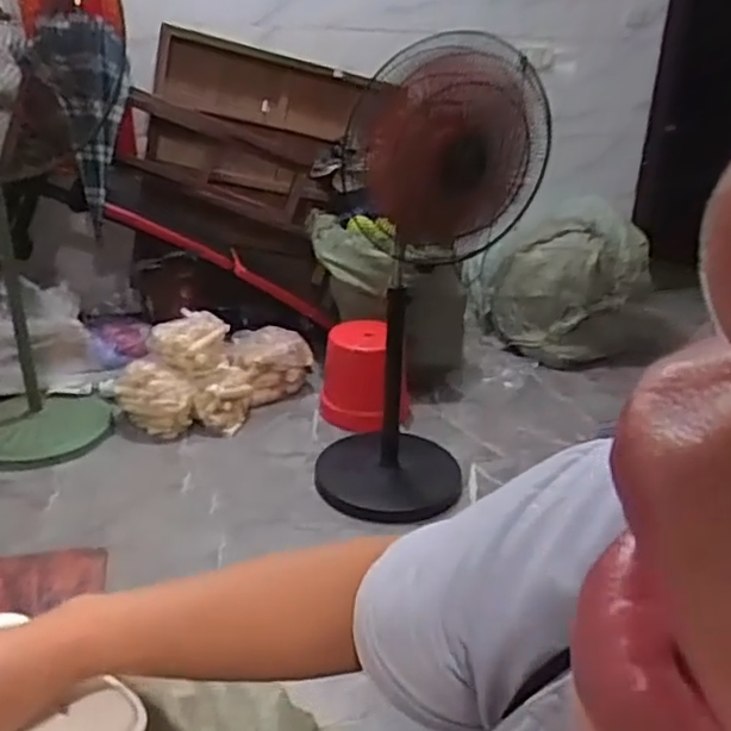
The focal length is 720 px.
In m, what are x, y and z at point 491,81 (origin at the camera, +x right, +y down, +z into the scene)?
(0.266, -0.600, 1.514)

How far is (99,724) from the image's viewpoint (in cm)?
43.2

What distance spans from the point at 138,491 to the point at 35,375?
71.4 centimetres

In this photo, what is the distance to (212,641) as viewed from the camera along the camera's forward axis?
45.1 cm

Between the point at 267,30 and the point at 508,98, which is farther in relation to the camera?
the point at 267,30

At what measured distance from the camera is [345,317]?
2558mm

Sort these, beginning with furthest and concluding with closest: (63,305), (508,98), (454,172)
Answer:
(63,305)
(454,172)
(508,98)

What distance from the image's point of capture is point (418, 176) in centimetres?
172.1

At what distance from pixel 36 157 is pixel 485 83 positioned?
143.7 centimetres

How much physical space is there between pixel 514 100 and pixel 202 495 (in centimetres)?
129.6

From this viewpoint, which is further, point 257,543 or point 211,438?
point 211,438

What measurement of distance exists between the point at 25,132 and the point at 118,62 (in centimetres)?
50.3

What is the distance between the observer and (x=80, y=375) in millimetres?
2455

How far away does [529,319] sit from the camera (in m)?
2.91

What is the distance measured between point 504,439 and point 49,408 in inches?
59.49

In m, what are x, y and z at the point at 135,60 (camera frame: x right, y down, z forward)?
(-0.819, -1.086, 2.547)

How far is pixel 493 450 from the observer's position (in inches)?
90.89

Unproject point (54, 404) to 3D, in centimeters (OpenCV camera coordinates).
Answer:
(-102.5, 12.7, 235.7)

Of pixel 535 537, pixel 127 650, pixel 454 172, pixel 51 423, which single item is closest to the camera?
pixel 535 537

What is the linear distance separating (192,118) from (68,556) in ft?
7.68

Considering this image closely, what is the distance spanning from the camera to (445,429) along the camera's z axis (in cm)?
240.6

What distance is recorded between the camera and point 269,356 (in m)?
2.54

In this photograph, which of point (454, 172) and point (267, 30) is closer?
point (454, 172)
